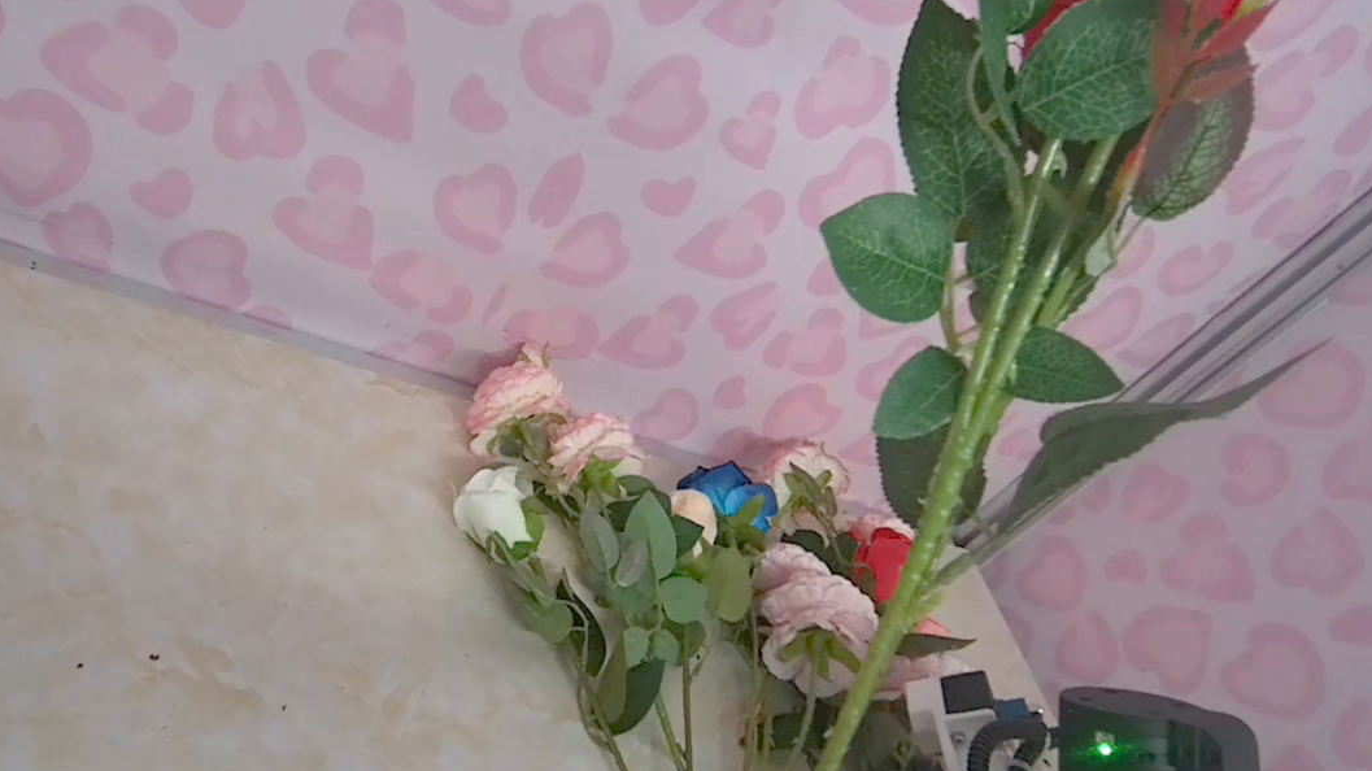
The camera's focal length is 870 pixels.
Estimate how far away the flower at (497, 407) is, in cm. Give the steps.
Physical size ≈ 7.1 cm
Edges: (464, 426), (556, 375)
Size in the image = √((556 - 464)² + (426 - 375)²) = 105 px
Distance = focal length · physical size / size in the image = 870 · 7.1 / 105 = 58.8 cm
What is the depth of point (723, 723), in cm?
57.6
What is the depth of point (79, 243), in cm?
55.8
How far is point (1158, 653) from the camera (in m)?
0.777
